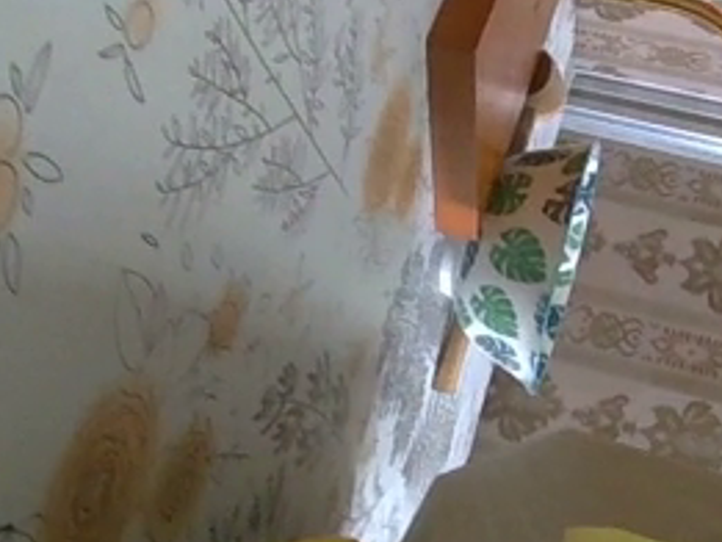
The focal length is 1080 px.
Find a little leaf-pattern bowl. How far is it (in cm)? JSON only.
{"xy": [513, 280], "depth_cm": 45.9}
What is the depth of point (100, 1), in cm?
16.3
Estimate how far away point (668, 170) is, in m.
0.91
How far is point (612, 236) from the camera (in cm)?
89.1
